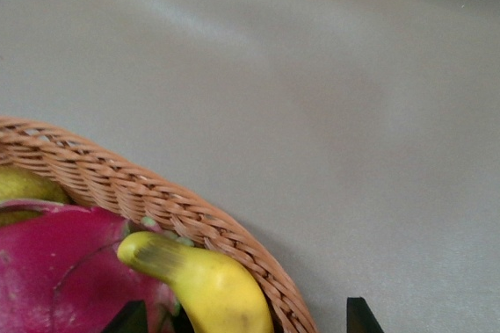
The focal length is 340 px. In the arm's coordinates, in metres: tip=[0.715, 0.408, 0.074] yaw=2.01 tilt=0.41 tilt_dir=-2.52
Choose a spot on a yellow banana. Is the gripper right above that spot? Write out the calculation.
Yellow banana: pixel (221, 316)
Where the gripper would land: (247, 309)
Gap right in the image ≈ -0.011 m
Gap up in the image ≈ -0.003 m
Image right, in the arm's axes = (cos(yaw), sin(yaw)) = (cos(2.01), sin(2.01)) = (-0.425, 0.905)
Image up, in the arm's axes = (-sin(yaw), cos(yaw)) = (-0.905, -0.425)
Move = gap right * image right + gap up * image up = -0.011 * (-0.425, 0.905) + (-0.003) * (-0.905, -0.425) = (0.007, -0.009) m
New position = tip + move = (0.715, 0.408) + (0.007, -0.009) = (0.722, 0.399) m
Length of the move = sqrt(0.007^2 + (-0.009)^2) = 0.011 m
Lined up (within 0.02 m)? 0.011 < 0.02, so yes
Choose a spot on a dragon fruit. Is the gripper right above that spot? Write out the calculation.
Dragon fruit: pixel (49, 281)
Where the gripper would land: (247, 309)
Gap right in the image ≈ -0.084 m
Gap up in the image ≈ 0.014 m
Image right, in the arm's axes = (cos(yaw), sin(yaw)) = (cos(2.01), sin(2.01)) = (-0.425, 0.905)
Image up, in the arm's axes = (-sin(yaw), cos(yaw)) = (-0.905, -0.425)
Move = gap right * image right + gap up * image up = -0.084 * (-0.425, 0.905) + 0.014 * (-0.905, -0.425) = (0.023, -0.082) m
New position = tip + move = (0.715, 0.408) + (0.023, -0.082) = (0.738, 0.326) m
Length of the move = sqrt(0.023^2 + (-0.082)^2) = 0.085 m
Lined up (within 0.02 m)? 0.085 >= 0.02, so no
